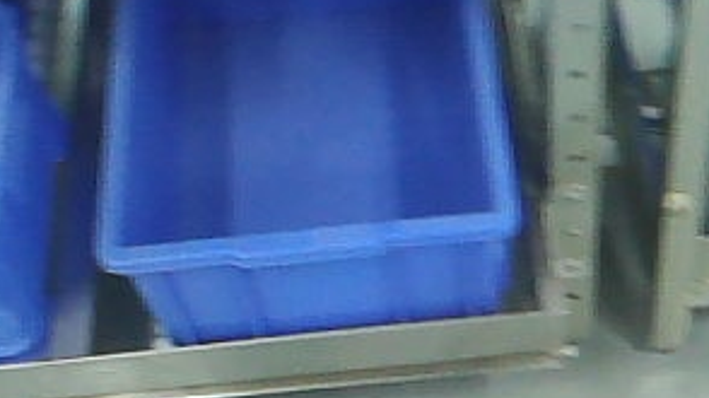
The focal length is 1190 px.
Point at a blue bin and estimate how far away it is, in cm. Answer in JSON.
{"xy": [307, 174], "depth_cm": 132.3}
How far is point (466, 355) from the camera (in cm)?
123.1
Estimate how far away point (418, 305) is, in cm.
115.7
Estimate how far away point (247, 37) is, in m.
1.406
